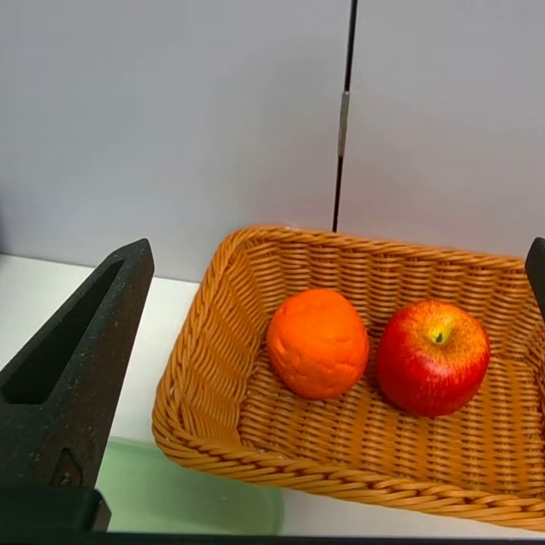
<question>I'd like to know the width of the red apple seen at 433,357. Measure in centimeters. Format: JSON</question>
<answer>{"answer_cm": 7.1}</answer>
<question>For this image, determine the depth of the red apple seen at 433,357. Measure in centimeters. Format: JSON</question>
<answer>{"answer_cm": 32.0}</answer>
